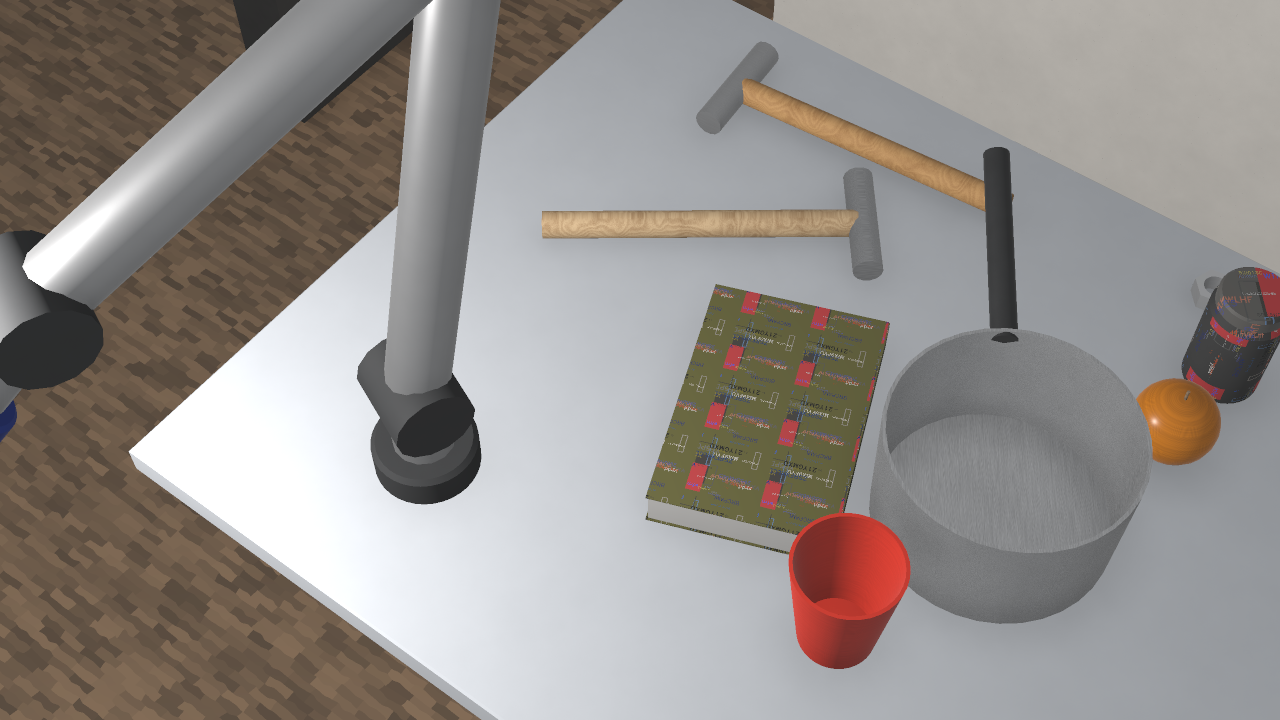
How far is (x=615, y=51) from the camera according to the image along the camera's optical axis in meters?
1.662

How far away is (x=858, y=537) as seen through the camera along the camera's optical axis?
1247 millimetres

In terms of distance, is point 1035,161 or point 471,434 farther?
point 1035,161

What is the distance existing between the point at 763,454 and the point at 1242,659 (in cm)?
39.3

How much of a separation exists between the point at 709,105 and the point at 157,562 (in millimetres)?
1107

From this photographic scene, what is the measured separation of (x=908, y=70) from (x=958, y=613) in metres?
0.873

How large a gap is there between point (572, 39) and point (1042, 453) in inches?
64.87

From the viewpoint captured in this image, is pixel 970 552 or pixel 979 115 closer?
pixel 970 552

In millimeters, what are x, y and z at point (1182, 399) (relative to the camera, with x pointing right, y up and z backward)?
(429, -31, -1339)

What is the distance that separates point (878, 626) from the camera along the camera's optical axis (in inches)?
47.68

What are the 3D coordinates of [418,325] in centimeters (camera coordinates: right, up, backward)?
(-15.8, 2.5, -121.1)

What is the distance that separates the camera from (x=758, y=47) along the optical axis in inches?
64.11

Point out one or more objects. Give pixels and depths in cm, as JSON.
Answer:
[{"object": "hammer", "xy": [742, 224], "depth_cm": 150.3}]

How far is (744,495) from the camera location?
1.325 meters

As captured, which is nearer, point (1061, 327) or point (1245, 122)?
point (1061, 327)

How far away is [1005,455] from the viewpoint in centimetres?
138.1

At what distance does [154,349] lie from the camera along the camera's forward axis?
247.0cm

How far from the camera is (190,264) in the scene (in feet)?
8.410
